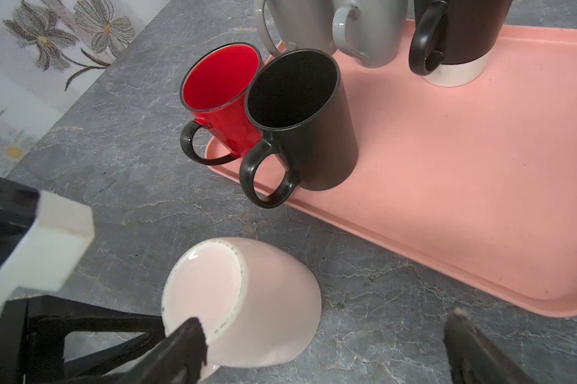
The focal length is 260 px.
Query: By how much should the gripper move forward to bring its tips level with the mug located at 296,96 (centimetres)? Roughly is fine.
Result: 20 cm more.
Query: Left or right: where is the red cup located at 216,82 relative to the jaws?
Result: From what I can see, left.
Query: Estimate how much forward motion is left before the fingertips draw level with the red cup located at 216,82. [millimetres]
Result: Close to 250 mm.
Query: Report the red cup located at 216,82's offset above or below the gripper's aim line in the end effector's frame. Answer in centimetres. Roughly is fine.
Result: Shift 5 cm up.
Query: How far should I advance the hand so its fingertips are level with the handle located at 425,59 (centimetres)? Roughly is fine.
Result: I'd say 18 cm.
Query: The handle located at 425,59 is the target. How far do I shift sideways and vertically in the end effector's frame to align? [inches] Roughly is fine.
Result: The gripper should go 4 in right and 3 in up.
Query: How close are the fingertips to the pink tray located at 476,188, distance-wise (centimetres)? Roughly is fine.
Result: About 20 cm.
